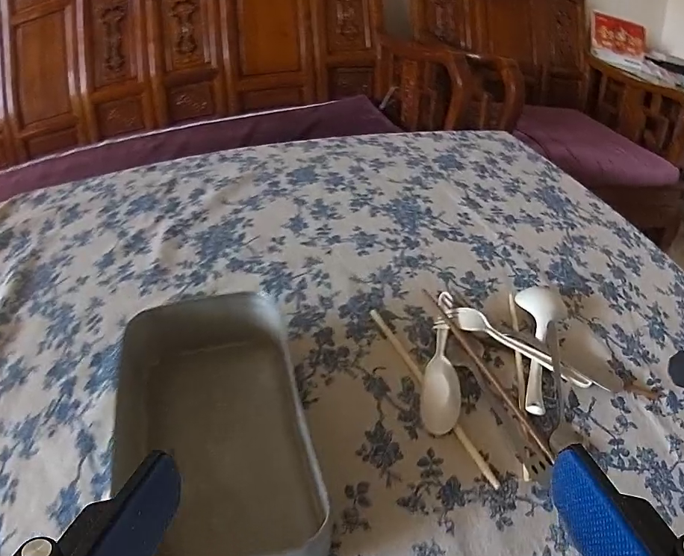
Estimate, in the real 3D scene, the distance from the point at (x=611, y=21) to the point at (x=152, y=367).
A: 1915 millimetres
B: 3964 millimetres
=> A
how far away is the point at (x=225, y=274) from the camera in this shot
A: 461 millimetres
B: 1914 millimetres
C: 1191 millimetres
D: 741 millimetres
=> A
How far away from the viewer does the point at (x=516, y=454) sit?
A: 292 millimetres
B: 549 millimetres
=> A
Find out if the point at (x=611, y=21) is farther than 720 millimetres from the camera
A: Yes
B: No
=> A
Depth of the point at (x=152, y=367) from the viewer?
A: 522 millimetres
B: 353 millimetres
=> B
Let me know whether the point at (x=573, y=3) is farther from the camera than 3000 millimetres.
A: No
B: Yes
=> A
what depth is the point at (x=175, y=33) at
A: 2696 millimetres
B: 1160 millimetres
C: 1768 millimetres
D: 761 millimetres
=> B
